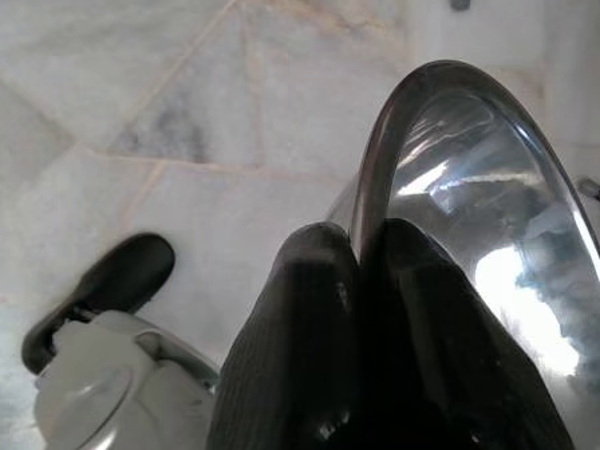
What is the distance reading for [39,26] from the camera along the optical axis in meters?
0.59

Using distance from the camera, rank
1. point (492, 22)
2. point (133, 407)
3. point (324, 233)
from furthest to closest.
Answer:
point (492, 22) → point (133, 407) → point (324, 233)

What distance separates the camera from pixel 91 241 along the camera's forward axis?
623mm

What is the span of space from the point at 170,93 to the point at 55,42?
0.13 meters

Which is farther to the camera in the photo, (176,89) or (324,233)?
(176,89)

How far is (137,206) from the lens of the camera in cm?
63.8

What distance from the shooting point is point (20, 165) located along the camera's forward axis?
594mm

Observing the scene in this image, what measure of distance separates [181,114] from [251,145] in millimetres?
93

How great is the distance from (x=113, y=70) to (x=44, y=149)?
117 millimetres

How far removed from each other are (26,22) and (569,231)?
1.972 feet

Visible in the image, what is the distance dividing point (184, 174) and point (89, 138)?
11.3 centimetres

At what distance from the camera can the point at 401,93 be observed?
111mm

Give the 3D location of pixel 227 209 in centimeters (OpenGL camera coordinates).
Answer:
(-8.9, 1.9, -67.5)

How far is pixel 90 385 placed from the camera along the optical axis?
1.002 ft

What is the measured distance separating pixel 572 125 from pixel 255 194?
0.56 meters

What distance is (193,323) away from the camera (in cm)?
66.9

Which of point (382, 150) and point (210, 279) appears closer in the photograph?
point (382, 150)

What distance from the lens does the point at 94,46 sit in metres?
0.61

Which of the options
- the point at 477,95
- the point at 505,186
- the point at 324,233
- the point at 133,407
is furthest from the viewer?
the point at 133,407

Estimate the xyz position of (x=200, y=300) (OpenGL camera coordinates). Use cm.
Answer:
(-12.1, -9.2, -67.1)

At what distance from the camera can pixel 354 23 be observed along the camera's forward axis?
2.375 ft

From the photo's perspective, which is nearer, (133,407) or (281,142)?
(133,407)

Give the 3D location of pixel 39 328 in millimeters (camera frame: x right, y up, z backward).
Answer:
(-280, -112, -594)
